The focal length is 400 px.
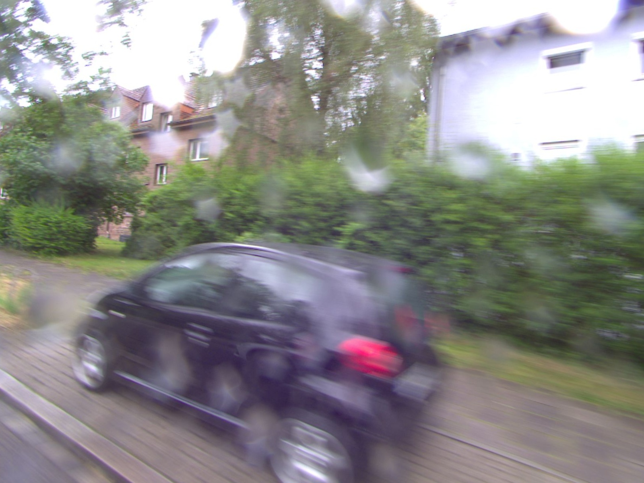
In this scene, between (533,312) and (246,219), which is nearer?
(533,312)

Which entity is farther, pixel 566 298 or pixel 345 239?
pixel 345 239

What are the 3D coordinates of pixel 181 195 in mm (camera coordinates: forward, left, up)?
(10222, 3539, 1114)

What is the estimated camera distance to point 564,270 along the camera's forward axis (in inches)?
259

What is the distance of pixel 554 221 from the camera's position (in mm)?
6062

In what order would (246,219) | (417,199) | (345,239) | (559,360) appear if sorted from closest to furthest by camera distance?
(559,360)
(417,199)
(345,239)
(246,219)

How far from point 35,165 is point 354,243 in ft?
32.9

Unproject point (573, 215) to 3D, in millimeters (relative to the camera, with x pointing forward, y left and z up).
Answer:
(5525, -3588, 348)

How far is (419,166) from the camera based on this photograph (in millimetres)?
7597

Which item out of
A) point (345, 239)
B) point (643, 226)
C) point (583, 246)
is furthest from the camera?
point (345, 239)

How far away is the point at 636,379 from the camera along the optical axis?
17.5 ft

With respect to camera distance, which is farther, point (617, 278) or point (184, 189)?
point (184, 189)

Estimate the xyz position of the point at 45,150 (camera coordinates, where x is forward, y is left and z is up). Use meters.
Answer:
(12.04, 8.07, 2.55)

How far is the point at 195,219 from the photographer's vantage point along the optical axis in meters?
10.3

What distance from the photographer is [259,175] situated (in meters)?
11.2

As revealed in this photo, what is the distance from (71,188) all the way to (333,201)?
10.1 m

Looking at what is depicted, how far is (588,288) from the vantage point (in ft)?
19.2

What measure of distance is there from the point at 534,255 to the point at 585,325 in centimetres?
140

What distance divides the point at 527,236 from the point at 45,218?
12.9m

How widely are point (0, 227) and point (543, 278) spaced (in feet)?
53.3

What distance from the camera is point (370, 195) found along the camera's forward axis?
8.07 meters

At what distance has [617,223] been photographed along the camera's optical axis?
497cm

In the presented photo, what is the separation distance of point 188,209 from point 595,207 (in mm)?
8563
